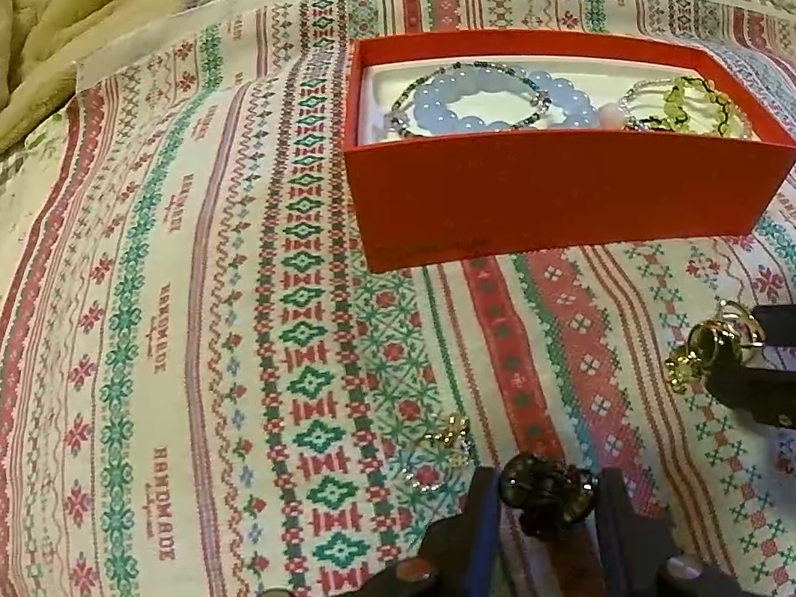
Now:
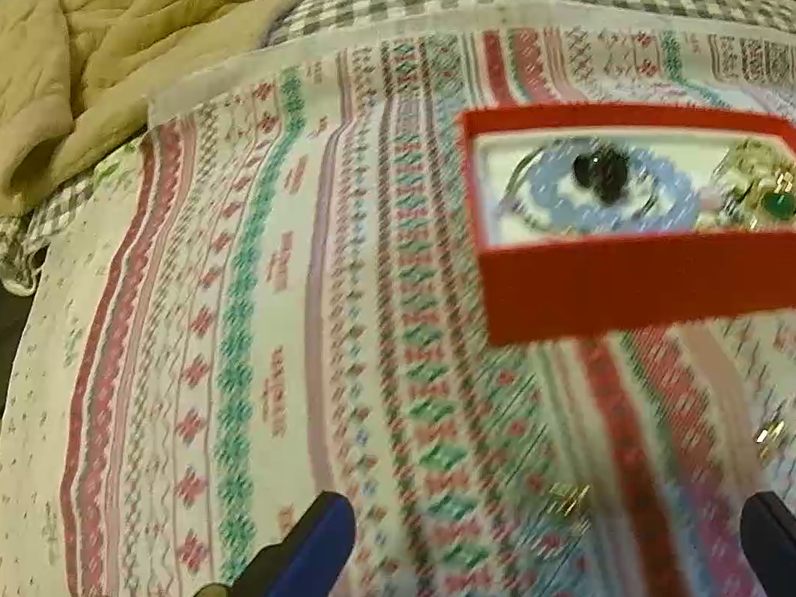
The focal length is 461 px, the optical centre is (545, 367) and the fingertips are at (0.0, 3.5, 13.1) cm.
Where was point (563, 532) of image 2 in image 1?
[442, 465]
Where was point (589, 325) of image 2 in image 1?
[476, 241]
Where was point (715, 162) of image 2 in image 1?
[624, 89]
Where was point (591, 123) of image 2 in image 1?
[492, 51]
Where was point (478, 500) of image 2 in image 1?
[346, 429]
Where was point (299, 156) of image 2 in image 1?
[209, 107]
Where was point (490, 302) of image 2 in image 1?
[362, 211]
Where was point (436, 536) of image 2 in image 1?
[301, 470]
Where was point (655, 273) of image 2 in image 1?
[541, 179]
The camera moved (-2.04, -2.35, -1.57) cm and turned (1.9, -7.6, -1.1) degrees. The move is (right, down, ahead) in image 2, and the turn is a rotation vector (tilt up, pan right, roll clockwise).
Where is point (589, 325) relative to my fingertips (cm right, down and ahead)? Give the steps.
Same point in image 1: (476, 241)
Lens distortion: small
With the camera's turn undone = (476, 241) rotated by (-1.9, 7.6, 1.1) degrees = (540, 258)
Parallax in y = 258 − 325 = -67 px
Pixels from centre = 258 − 367 = -109 px
Depth = (focal length × move down − pixels from centre × move ahead) ÷ parallax = (461 × (-2.35) − (-109) × (-1.57)) ÷ (-67) = (-1083.35 − 171.13) ÷ (-67) = -1254.48 ÷ (-67) = 18.7 cm
Right of the camera = (x − centre x) × depth ÷ focal length = (589 − 545) × 18.7 ÷ 461 = 1.8 cm
Down from the camera = (y − centre y) × depth ÷ focal length = (325 − 367) × 18.7 ÷ 461 = -1.7 cm
From the fingertips = (right, down, depth) − fingertips = (1.8, -1.7, 18.7) − (0.0, 3.5, 13.1) = (1.8, -5.2, 5.6) cm
Between the fingers? no
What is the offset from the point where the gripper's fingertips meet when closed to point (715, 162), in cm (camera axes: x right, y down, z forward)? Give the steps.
Same point in image 1: (624, 89)
Lens distortion: too large to triangulate
Depth by eye ≈ 19.8 cm
Right of the camera ≈ 8.3 cm
Down from the camera ≈ -10.0 cm
From the fingertips = (right, down, depth) − fingertips = (8.3, -10.0, 19.8) − (0.0, 3.5, 13.1) = (8.3, -13.5, 6.7) cm
Between the fingers? no
